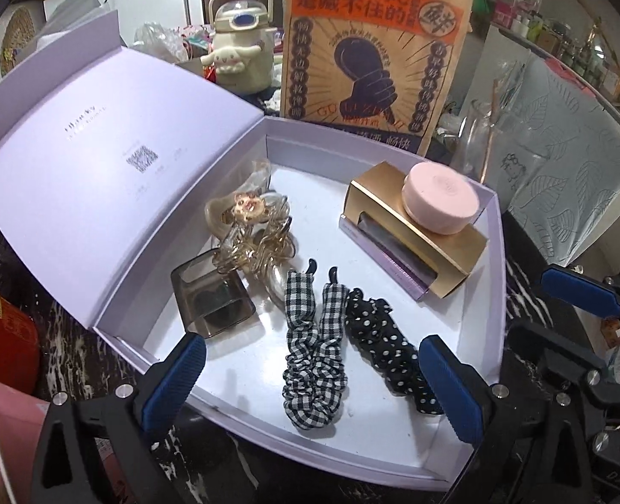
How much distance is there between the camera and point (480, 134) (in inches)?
7.75

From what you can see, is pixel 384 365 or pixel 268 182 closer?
pixel 384 365

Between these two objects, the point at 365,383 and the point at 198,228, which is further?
the point at 198,228

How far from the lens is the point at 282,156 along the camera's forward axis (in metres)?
0.247

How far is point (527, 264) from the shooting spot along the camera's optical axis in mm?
212

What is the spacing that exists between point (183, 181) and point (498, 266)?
0.224 metres

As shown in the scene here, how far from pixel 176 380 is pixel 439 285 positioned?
160 millimetres

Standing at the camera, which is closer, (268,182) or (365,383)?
(365,383)

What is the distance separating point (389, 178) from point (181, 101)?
184mm

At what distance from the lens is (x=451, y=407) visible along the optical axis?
0.233 feet

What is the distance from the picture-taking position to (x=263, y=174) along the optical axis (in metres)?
0.199

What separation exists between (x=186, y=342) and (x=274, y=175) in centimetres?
19.2

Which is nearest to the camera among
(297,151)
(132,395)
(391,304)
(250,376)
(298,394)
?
(132,395)

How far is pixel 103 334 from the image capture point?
10.9cm

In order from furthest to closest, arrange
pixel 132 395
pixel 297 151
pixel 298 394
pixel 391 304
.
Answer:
pixel 297 151
pixel 391 304
pixel 298 394
pixel 132 395

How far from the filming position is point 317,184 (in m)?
0.244

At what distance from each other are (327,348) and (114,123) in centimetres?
22.9

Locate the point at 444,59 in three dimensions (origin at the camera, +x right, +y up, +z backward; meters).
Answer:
(0.114, 0.165, -0.157)

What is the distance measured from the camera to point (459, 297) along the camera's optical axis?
0.614 ft

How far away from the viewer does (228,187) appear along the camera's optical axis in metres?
0.206

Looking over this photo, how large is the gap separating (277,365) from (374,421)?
7.4cm

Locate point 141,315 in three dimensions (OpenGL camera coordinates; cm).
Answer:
(-11.4, -4.2, -14.7)

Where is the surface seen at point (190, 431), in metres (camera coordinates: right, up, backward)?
(-0.079, -0.118, -0.130)
